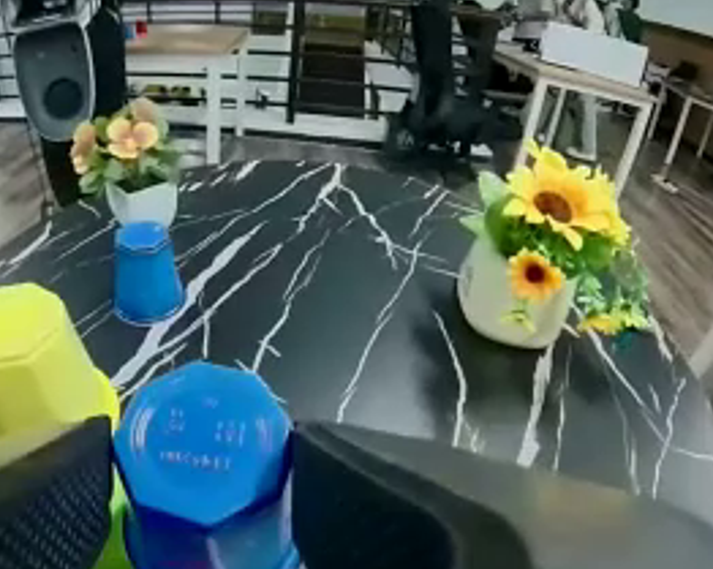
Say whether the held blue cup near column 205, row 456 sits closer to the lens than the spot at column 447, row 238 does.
yes
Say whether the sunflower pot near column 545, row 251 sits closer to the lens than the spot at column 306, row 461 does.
no
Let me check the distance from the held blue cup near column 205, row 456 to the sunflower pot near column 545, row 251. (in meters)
0.288 m
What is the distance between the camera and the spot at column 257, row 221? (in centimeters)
50.9 cm
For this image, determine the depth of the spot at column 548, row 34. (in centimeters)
241.5 cm
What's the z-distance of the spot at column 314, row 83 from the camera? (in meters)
3.046 m
